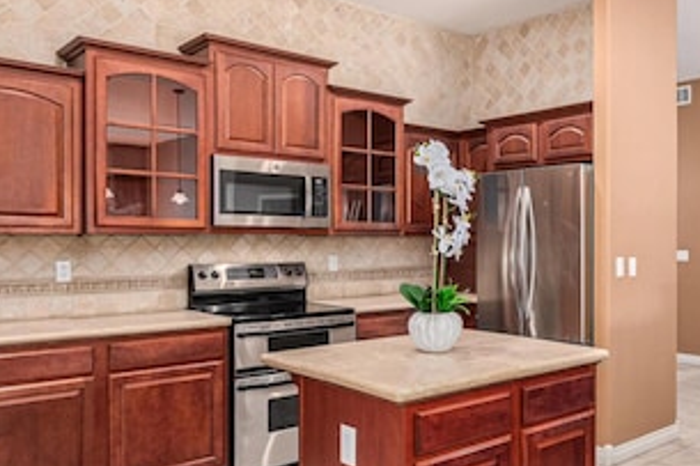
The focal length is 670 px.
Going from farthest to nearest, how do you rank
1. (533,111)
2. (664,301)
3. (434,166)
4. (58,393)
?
(533,111) > (664,301) > (58,393) > (434,166)

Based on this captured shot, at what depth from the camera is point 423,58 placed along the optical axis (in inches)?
207

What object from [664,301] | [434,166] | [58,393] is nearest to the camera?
[434,166]

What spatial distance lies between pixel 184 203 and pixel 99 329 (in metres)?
0.84

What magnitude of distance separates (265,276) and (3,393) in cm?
153

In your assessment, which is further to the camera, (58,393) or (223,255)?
(223,255)

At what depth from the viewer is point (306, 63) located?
417 centimetres

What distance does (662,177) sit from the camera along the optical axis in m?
3.89

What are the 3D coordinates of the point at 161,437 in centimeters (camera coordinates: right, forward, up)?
(-88, 351, -100)

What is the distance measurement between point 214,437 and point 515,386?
201cm

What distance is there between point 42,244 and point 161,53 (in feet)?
3.75

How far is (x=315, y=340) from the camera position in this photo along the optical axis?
388 centimetres

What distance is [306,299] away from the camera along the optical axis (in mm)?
4537

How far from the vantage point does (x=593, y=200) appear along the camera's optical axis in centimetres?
369

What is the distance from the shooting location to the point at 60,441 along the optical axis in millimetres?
3284

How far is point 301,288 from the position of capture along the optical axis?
4.47 metres

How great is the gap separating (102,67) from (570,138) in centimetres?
265

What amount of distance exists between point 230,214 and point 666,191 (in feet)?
8.63

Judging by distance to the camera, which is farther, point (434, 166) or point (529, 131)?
point (529, 131)

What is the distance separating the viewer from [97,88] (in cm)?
361

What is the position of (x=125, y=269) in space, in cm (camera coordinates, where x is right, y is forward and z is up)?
(-118, 400, -21)

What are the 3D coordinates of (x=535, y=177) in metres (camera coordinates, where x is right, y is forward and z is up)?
(1.18, 4.05, 0.35)

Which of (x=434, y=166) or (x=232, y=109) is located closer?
(x=434, y=166)
